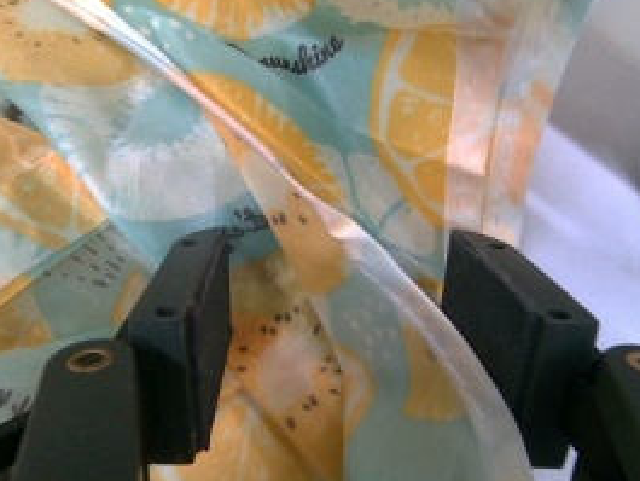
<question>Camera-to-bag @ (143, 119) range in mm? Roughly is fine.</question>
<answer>100 millimeters.</answer>
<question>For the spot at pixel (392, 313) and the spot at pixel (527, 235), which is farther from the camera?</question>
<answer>The spot at pixel (527, 235).</answer>
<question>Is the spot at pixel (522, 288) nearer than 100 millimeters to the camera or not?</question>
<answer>Yes.</answer>
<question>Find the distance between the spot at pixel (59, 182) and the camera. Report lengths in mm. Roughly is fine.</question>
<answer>96 millimeters.</answer>
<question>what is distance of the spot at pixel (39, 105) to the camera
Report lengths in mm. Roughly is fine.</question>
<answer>96 millimeters.</answer>
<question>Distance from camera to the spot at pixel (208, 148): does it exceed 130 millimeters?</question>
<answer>No.</answer>
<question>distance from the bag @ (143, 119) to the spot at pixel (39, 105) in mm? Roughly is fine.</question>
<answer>19 millimeters.</answer>
